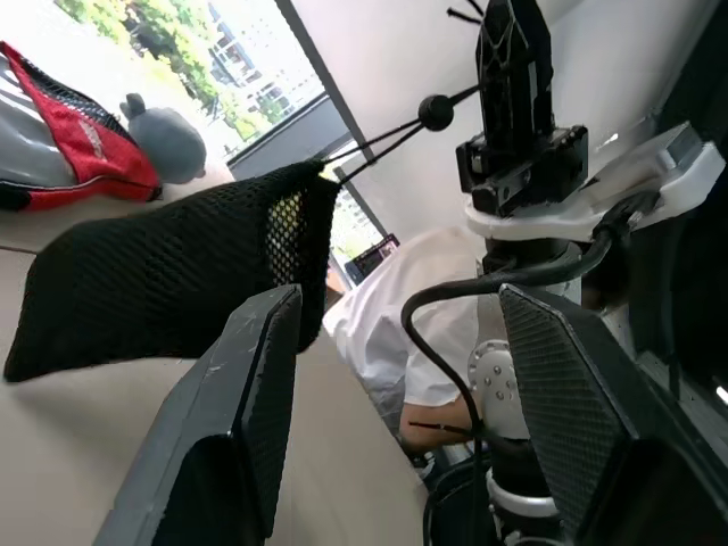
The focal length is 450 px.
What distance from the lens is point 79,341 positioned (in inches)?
7.21

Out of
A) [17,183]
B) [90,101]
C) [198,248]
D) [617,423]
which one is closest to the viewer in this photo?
[617,423]

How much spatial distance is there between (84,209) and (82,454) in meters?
0.18

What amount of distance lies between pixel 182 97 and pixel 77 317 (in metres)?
0.67

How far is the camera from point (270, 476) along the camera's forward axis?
0.237ft

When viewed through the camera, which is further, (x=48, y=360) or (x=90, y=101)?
(x=90, y=101)

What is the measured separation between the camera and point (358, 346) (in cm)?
88.4

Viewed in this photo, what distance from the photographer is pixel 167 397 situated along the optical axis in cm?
6.7

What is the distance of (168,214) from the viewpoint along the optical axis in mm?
180

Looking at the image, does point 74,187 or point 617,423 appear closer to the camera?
point 617,423

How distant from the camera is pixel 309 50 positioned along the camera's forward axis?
3.394 feet

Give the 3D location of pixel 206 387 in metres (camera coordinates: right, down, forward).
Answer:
(-0.024, 0.017, 0.067)

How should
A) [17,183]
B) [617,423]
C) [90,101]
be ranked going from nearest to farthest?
1. [617,423]
2. [17,183]
3. [90,101]

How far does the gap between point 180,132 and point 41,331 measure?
31.8 centimetres

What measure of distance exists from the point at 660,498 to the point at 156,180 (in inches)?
17.32

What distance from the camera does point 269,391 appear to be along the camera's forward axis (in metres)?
0.07

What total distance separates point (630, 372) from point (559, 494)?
0.03 meters

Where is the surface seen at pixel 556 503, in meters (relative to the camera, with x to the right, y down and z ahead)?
(0.034, 0.041, 0.080)

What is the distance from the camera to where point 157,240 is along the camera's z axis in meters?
0.18

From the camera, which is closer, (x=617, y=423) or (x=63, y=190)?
(x=617, y=423)

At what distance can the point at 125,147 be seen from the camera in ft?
1.21

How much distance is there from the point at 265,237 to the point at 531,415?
0.12 m

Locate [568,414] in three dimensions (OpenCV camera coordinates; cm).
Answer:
(3.3, 2.3, 7.3)
